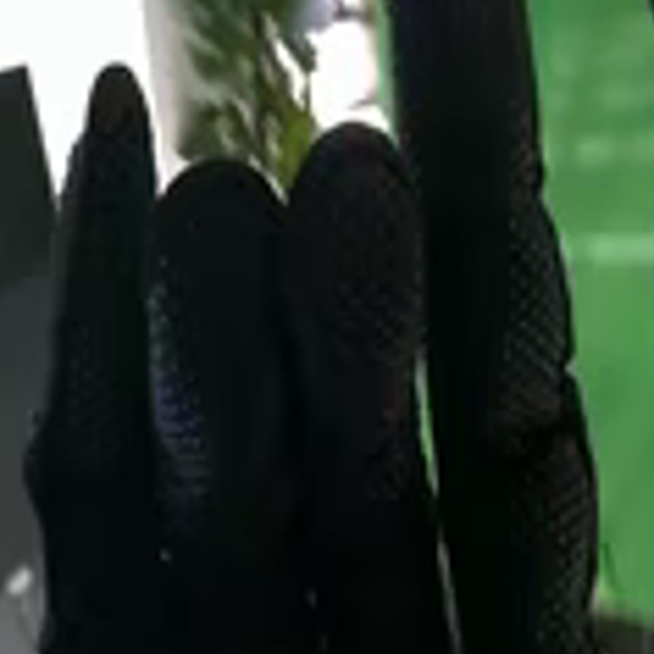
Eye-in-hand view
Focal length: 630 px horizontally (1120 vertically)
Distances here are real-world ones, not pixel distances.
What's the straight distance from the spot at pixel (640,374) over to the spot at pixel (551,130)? Around 0.34 meters.
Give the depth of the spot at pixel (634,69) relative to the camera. Around 1.20 meters.
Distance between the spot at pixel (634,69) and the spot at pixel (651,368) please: Around 0.35 meters.
